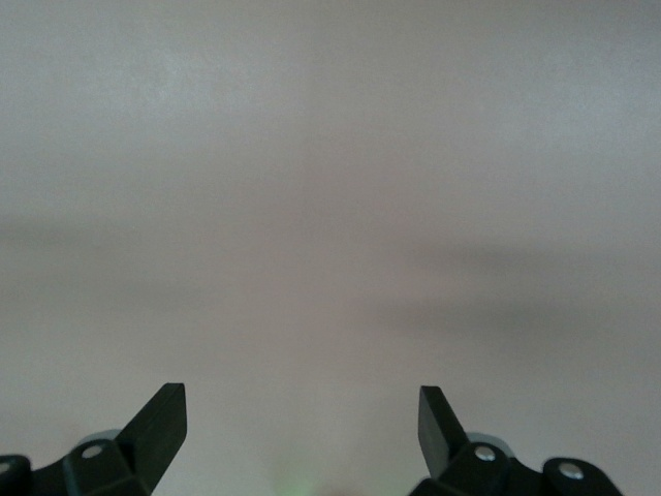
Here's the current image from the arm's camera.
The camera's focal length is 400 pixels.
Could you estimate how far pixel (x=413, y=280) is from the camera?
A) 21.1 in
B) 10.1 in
A) 21.1 in
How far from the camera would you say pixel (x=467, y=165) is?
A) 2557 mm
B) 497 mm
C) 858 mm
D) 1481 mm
B) 497 mm
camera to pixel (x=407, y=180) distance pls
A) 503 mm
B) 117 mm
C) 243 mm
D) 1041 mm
A) 503 mm
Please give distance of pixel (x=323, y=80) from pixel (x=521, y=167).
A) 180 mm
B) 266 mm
B) 266 mm
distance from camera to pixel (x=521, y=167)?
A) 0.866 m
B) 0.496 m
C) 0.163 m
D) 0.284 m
B) 0.496 m
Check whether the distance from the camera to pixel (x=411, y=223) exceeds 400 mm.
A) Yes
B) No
A) Yes
